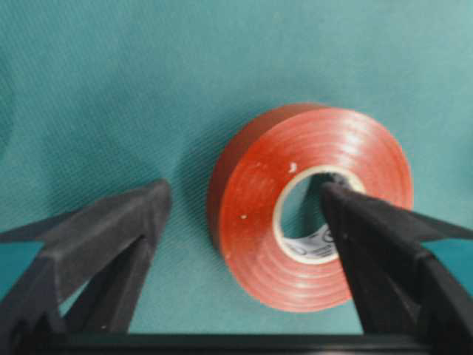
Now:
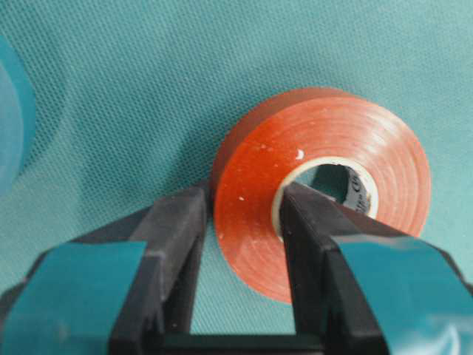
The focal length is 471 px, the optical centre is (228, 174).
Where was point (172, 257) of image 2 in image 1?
on the gripper
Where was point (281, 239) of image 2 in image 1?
moved
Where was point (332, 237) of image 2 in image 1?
on the gripper
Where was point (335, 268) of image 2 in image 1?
on the gripper
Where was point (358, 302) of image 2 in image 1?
on the gripper
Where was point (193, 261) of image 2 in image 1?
on the gripper
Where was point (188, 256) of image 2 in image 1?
on the gripper
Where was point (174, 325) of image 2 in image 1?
on the gripper
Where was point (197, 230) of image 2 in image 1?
on the gripper
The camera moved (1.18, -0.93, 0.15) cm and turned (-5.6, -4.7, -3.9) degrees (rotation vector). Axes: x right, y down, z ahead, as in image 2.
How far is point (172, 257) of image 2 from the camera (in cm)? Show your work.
In image 1: it moves with the camera, so can't triangulate
Estimated depth ≈ 10.3 cm
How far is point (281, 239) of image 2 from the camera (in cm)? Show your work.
In image 1: it moved, so can't triangulate
Estimated depth ≈ 14.5 cm
